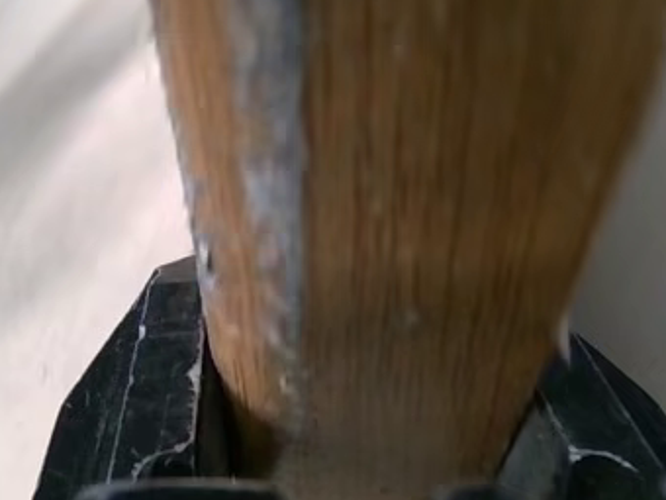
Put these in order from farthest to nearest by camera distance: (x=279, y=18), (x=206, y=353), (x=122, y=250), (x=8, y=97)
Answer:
(x=8, y=97)
(x=122, y=250)
(x=206, y=353)
(x=279, y=18)

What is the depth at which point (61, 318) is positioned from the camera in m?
0.177

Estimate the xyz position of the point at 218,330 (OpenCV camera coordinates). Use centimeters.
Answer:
(-1.0, 0.7, 6.3)

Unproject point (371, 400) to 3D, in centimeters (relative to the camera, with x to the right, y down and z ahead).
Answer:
(0.3, 1.3, 6.5)

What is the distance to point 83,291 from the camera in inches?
7.02

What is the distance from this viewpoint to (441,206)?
6.3cm

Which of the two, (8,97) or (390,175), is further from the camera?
(8,97)

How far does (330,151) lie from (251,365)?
1.8 cm

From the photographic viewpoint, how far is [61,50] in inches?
10.27

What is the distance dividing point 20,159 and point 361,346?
198 millimetres

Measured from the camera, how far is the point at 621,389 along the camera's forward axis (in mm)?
85

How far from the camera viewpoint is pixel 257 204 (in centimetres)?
6.4

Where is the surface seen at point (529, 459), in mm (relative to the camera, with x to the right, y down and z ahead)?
(19, 21, 77)

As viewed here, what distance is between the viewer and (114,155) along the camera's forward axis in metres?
0.205

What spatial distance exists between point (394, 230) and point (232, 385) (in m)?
0.019

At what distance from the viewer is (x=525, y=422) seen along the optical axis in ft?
0.255

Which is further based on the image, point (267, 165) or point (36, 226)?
point (36, 226)

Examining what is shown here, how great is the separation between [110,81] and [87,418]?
181 millimetres

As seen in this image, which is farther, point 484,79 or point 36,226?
point 36,226

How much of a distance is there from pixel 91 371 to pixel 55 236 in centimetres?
13.3

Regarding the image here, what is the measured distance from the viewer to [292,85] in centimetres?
5.6

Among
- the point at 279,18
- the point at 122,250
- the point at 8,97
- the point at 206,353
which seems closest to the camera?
the point at 279,18
